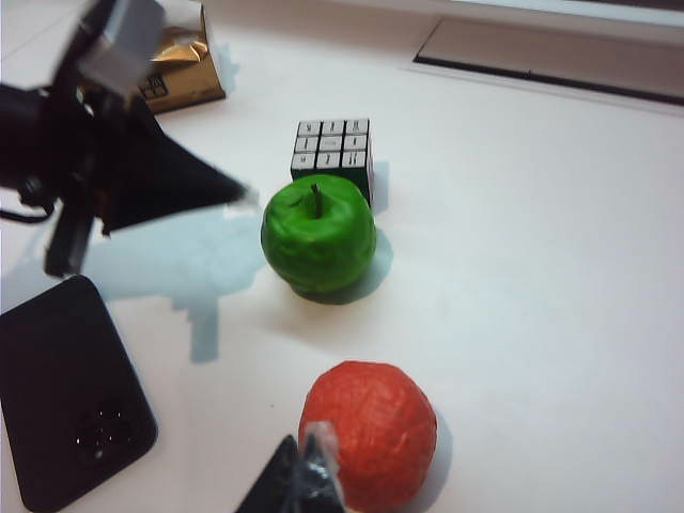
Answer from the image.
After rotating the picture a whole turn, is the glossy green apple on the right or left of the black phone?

right

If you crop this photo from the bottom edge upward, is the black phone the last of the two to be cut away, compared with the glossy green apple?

no

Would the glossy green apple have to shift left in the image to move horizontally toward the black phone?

yes

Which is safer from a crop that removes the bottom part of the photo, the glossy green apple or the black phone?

the glossy green apple

